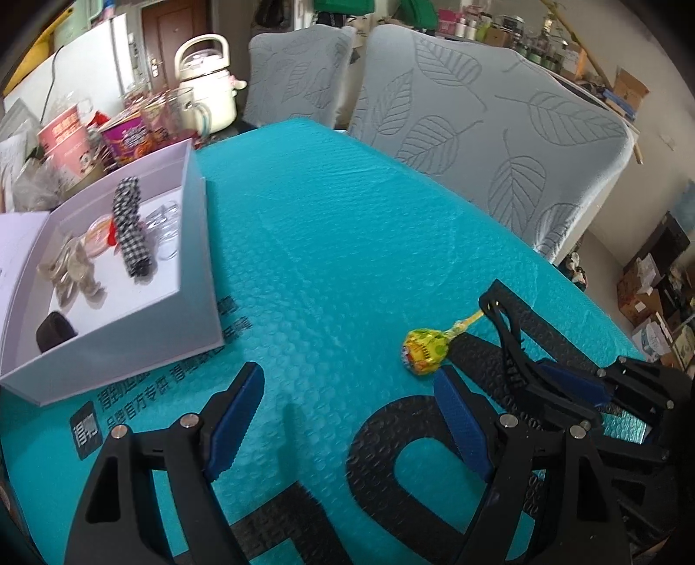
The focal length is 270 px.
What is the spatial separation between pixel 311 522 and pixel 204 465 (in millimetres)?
79

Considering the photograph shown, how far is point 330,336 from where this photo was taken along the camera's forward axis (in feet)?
0.507

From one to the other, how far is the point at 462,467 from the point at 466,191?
0.335m

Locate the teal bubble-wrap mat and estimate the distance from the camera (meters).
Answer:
(330, 244), 0.195 meters

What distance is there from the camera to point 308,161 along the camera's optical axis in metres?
0.260

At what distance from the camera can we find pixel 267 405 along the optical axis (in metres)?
0.129

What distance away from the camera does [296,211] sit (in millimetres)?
215

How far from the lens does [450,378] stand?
4.00 inches

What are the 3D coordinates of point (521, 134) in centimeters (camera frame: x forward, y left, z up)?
(24.9, -23.2, 21.1)

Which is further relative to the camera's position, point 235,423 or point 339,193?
point 339,193

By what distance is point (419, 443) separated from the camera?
0.395 ft

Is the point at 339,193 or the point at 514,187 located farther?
the point at 514,187

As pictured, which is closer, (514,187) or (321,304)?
(321,304)

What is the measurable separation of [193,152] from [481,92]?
0.376 meters

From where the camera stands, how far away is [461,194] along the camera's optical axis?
0.330 meters

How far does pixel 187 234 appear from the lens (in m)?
0.137

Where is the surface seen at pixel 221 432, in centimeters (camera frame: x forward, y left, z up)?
(6.9, 3.9, -4.3)

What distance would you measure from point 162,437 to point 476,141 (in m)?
0.418
